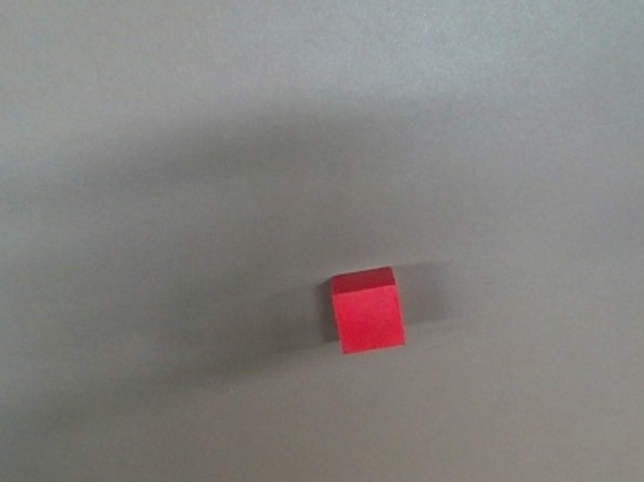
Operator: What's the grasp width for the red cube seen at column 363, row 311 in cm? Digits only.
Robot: 3.6
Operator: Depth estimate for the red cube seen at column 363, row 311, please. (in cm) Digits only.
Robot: 33.6
